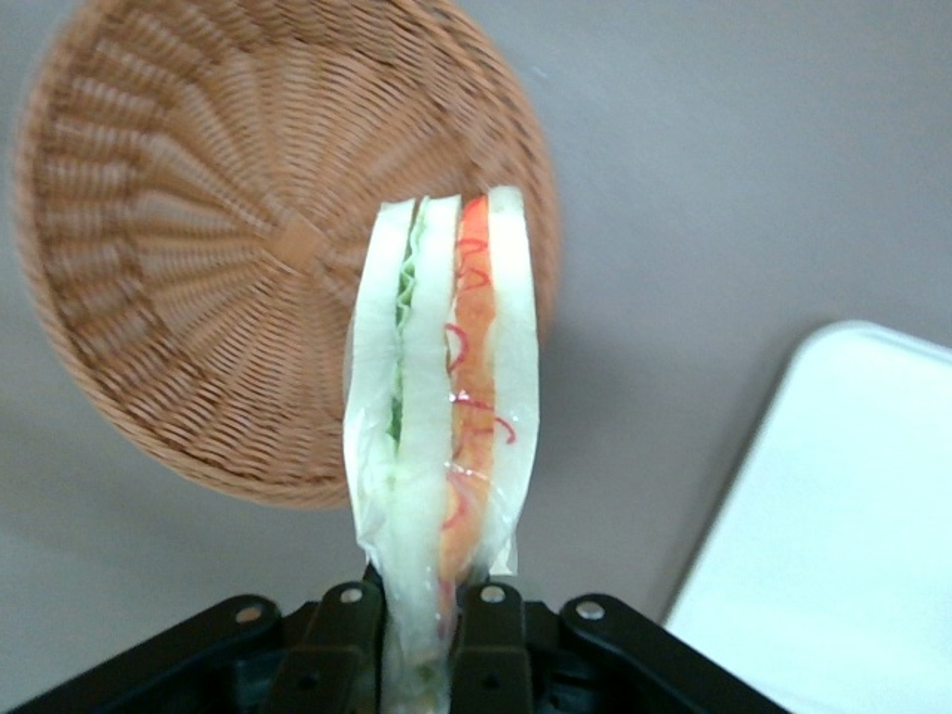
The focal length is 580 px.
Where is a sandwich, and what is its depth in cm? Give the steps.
Pixel: (439, 448)
Edges: (344, 449), (534, 449)
Size in the image = 534 - 344 = 190 px
Physical size ~ 4.6 cm
Depth = focal length * physical size / size in the image = 580 * 4.6 / 190 = 14.0 cm
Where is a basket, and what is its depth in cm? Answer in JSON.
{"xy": [225, 253], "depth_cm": 34.4}
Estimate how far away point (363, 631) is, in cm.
10.7
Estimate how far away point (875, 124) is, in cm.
30.4
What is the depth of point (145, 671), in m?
0.093
